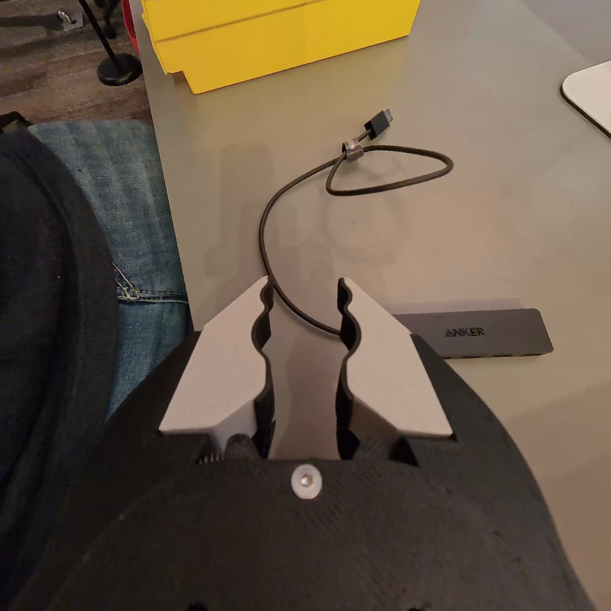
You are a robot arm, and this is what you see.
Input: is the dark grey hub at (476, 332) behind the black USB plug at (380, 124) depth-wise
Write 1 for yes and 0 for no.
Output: 0
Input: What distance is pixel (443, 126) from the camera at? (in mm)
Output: 253 mm
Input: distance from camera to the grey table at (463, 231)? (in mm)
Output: 211 mm
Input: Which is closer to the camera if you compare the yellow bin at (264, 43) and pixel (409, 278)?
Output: pixel (409, 278)
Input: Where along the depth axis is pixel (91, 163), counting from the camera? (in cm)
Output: 25.6 cm
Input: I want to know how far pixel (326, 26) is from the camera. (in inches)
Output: 10.6 in
